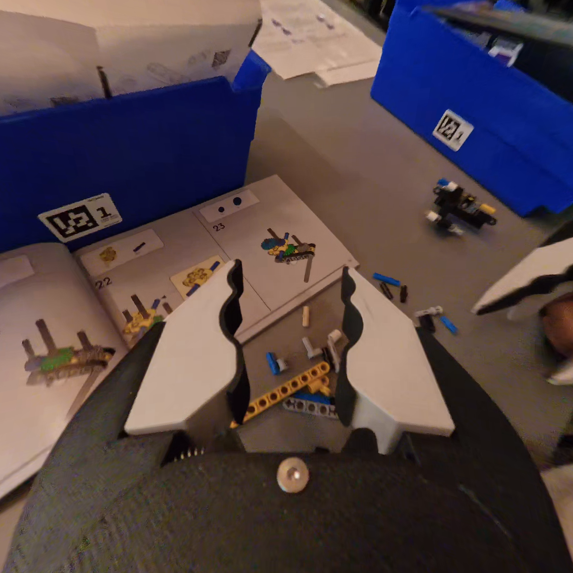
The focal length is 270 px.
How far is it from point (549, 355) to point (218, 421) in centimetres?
30.1

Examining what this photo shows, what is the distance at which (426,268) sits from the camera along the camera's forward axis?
0.836ft

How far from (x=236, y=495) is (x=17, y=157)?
0.591ft

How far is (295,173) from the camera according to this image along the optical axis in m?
0.29

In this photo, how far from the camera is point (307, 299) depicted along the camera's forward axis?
0.711ft

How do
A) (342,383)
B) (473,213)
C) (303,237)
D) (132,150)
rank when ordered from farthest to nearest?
(473,213), (303,237), (132,150), (342,383)

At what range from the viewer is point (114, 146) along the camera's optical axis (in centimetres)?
16.0

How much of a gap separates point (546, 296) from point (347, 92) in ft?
1.18

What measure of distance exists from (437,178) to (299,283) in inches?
9.47

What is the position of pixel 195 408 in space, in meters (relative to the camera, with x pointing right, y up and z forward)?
(-0.022, -0.030, 0.066)

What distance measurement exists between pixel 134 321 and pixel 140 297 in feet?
0.06

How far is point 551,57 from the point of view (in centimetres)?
26.4

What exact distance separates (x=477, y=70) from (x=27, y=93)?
37.3 centimetres

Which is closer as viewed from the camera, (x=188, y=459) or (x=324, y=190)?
(x=188, y=459)

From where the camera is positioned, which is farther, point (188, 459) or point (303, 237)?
point (303, 237)

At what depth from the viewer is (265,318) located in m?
0.20

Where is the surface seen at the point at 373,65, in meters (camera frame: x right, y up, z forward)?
(0.142, 0.358, 0.436)

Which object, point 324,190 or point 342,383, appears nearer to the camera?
point 342,383

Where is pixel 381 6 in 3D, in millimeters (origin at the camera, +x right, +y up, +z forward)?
(813, 2373, 2291)

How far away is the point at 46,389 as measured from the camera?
145 mm

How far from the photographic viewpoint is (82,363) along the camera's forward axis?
153mm

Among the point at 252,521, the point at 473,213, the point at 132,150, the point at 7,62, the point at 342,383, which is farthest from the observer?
the point at 473,213

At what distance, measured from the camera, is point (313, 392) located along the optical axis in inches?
7.27
